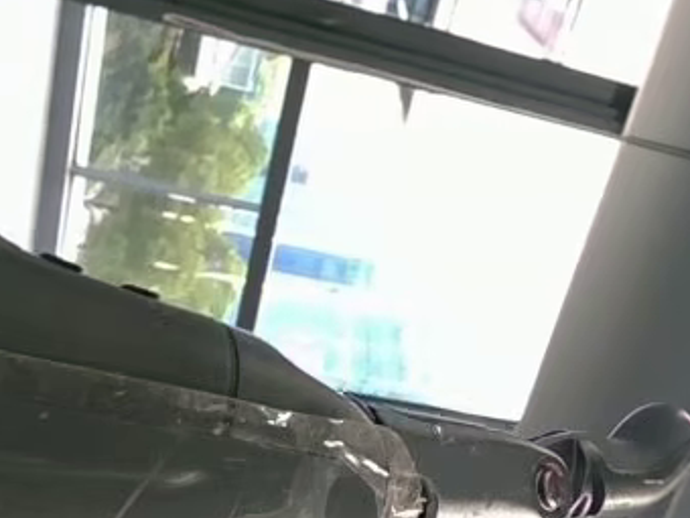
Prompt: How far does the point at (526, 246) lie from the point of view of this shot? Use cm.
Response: roughly 305.0 cm

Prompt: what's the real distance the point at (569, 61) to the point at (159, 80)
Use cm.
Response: roughly 129.1 cm

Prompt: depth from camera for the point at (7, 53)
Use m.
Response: roughly 2.935 m

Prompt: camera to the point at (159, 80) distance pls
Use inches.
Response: roughly 115.9 in

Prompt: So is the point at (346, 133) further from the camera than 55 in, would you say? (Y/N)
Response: Y

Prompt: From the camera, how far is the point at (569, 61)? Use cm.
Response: roughly 282.0 cm

